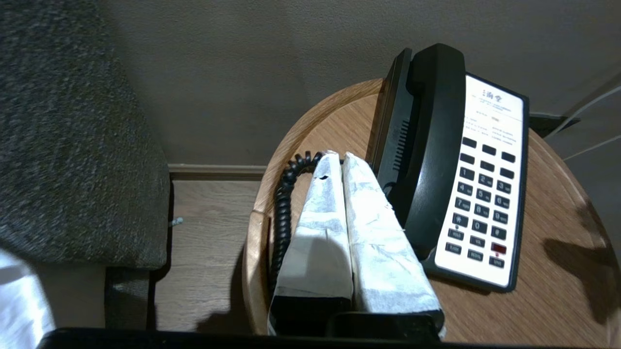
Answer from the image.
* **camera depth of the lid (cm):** No lid in this image.
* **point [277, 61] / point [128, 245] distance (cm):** 33.5
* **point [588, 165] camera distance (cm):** 90.7
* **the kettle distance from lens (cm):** Kettle not found.
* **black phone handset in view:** YES.
